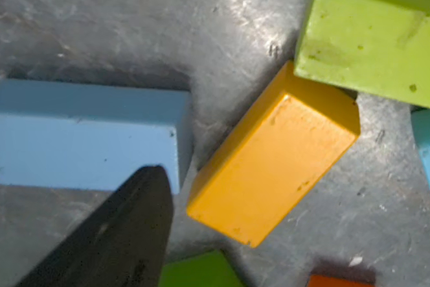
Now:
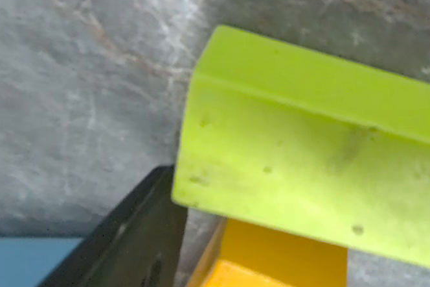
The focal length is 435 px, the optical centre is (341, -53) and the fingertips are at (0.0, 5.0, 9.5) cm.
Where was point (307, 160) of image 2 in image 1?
[386, 39]
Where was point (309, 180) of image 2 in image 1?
[385, 53]
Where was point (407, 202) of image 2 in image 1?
out of view
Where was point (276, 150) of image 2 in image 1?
[367, 33]
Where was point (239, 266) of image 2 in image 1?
[298, 101]
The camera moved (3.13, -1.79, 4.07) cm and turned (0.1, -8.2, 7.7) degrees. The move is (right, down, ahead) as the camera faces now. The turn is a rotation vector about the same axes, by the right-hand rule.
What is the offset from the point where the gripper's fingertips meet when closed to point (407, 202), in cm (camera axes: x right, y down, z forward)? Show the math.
Same point in image 1: out of view, so can't triangulate
Depth ≈ 7.8 cm
Right of the camera ≈ 1.2 cm
Down from the camera ≈ 4.3 cm
From the fingertips = (right, down, depth) - fingertips = (1.2, 4.3, 7.8) - (0.0, 5.0, 9.5) = (1.2, -0.7, -1.7) cm
If I closed now, would that point be between the fingertips? maybe
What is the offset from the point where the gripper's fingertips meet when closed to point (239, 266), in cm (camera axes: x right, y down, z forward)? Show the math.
Same point in image 1: (298, 101)
Lens distortion: small
With the camera's turn undone = (298, 101) rotated by (-0.1, 8.2, -7.7) degrees = (381, 102)
Shift in y = 102 - 266 = -164 px
Pixels from centre = 102 - (-53) = 155 px
Depth = (focal length · move down - pixels from centre · move ahead) / shift = (435 · (-1.79) - 155 · 4.07) / (-164) = (-778.65 - 630.85) / (-164) = -1409.5 / (-164) = 8.6 cm
Right of the camera ≈ -2.0 cm
Down from the camera ≈ 5.9 cm
From the fingertips = (right, down, depth) - fingertips = (-2.0, 5.9, 8.6) - (0.0, 5.0, 9.5) = (-2.0, 0.9, -0.9) cm
If I closed now, would that point be between the fingertips? maybe
